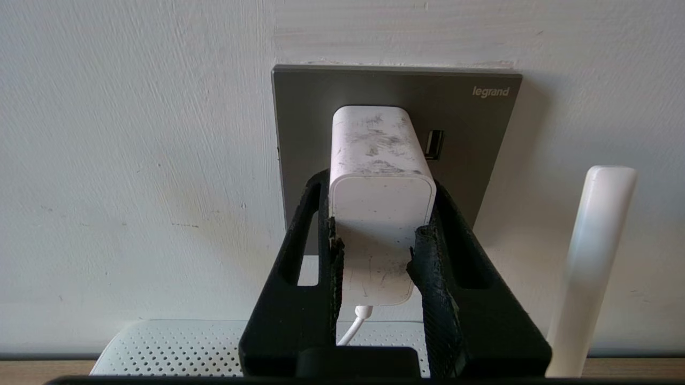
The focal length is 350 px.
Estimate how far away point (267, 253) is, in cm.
18.0
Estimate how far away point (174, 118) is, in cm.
13.7
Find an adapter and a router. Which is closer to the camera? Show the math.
Adapter: pixel (378, 160), depth ≈ 9.9 cm
Router: pixel (172, 344), depth ≈ 20.2 cm
Comparison: 9.9 < 20.2
Answer: adapter
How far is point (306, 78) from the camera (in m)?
0.122
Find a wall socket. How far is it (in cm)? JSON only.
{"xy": [300, 107], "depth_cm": 12.8}
